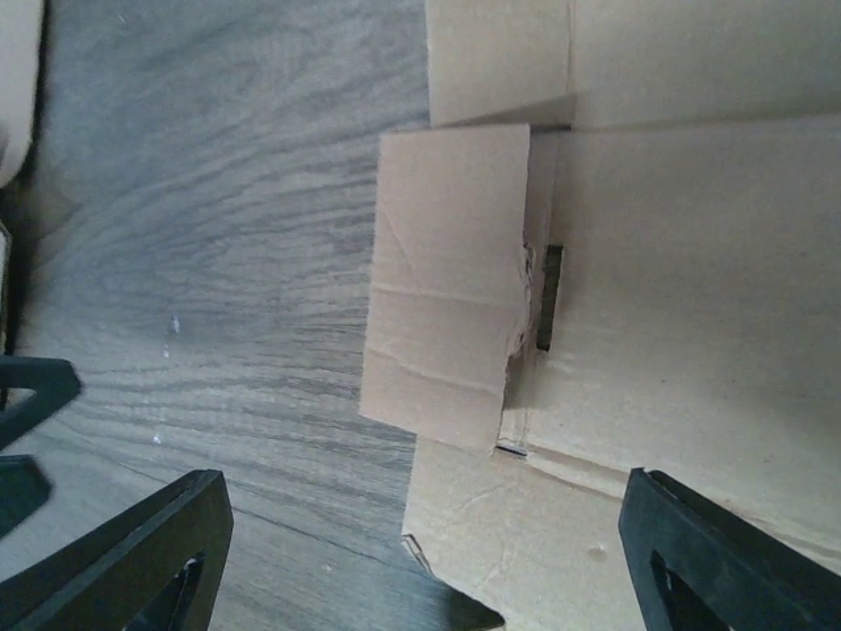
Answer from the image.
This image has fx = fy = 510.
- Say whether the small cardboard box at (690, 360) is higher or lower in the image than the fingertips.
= higher
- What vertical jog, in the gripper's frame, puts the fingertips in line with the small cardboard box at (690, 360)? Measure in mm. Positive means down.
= -8
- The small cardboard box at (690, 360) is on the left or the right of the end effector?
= right
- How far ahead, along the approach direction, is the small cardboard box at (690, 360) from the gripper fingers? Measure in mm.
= 39
